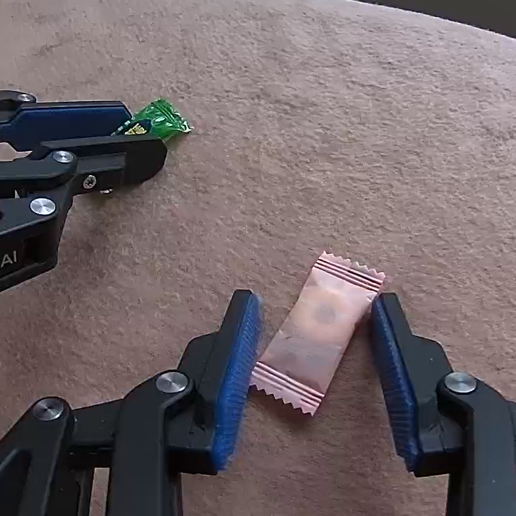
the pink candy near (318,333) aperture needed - 2 cm.
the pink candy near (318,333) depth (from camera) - 12 cm.
